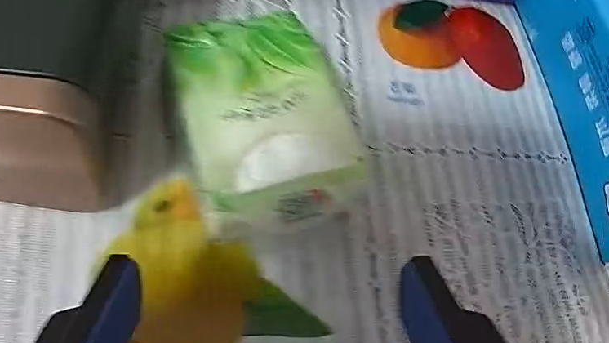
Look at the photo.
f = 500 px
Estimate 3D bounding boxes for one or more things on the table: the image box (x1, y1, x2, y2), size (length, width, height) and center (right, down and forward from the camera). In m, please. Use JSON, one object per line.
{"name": "green tissue pack", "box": [166, 11, 367, 238], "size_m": [0.073, 0.055, 0.025], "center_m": [-0.015, -0.017, 0.171]}

